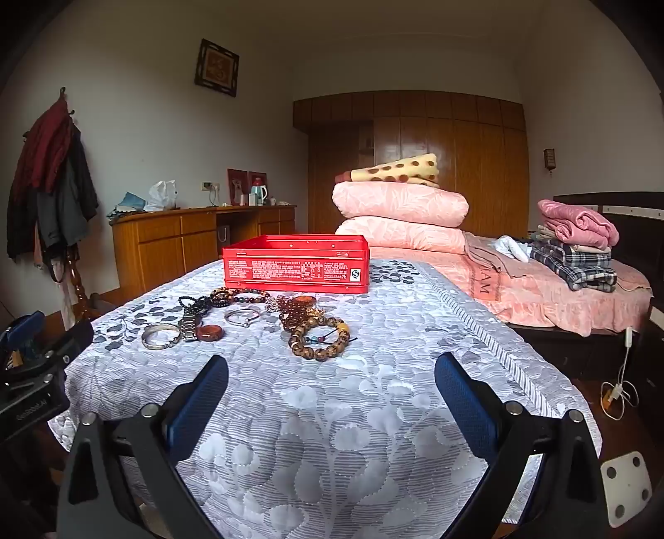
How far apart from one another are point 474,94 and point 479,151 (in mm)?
968

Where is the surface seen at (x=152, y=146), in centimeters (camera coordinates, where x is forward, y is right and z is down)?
(158.4, -157.2, -118.9)

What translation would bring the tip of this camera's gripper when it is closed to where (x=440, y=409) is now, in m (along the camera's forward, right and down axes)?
(0.020, 0.074, 0.051)

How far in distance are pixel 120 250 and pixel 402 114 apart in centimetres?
380.9

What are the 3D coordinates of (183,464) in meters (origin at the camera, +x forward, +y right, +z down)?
(0.103, -0.088, 0.108)

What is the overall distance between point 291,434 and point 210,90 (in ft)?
10.43

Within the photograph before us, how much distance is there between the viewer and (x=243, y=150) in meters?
2.75

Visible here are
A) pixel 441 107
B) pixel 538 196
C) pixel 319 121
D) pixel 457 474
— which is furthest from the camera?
pixel 319 121

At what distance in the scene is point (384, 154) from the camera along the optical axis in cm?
334.7

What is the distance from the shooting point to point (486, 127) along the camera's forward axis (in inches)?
104.80

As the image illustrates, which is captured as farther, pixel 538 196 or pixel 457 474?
pixel 538 196

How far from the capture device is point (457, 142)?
2911mm

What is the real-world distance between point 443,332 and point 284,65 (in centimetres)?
469.6

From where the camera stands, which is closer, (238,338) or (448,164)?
(238,338)

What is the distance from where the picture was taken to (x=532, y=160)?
7.987 ft

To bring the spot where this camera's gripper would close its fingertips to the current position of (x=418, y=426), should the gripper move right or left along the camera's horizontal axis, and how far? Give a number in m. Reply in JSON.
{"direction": "right", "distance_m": 0.054}

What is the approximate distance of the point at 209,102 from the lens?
202.9 centimetres

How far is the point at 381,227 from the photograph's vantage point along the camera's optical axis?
1.17m

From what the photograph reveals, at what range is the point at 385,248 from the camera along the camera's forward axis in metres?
1.17

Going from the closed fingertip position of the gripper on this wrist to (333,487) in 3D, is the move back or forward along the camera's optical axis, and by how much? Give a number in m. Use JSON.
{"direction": "back", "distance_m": 0.024}

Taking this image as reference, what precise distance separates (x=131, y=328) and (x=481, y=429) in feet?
1.16

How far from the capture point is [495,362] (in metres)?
0.20

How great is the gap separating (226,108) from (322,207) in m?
2.48

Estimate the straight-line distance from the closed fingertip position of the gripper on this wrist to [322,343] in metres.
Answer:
0.12

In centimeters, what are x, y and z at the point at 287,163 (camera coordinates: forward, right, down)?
(373.6, -71.1, -191.7)

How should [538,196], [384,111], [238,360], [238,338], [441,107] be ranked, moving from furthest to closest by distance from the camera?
[384,111] → [441,107] → [538,196] → [238,338] → [238,360]

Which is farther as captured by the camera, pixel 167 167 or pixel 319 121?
pixel 319 121
